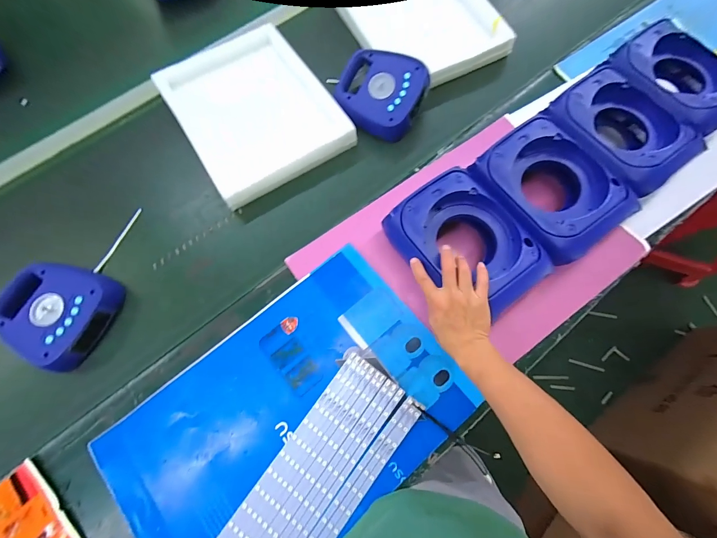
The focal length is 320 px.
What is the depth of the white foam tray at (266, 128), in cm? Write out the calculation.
Edges: (216, 46), (292, 180)
True size ≈ 31.5 cm
Size in the image = √((292 − 216)² + (180 − 46)²) = 154 px
Depth = focal length × true size ÷ size in the image = 320 × 31.5 ÷ 154 = 65.5 cm
